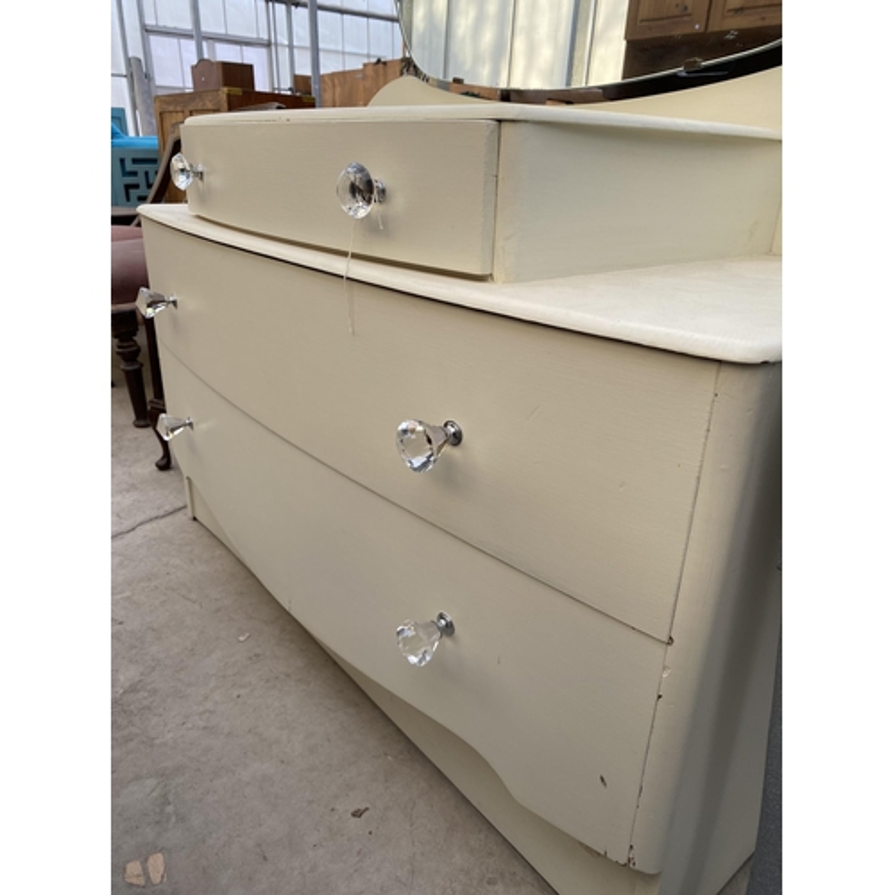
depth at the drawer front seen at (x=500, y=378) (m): 1.04
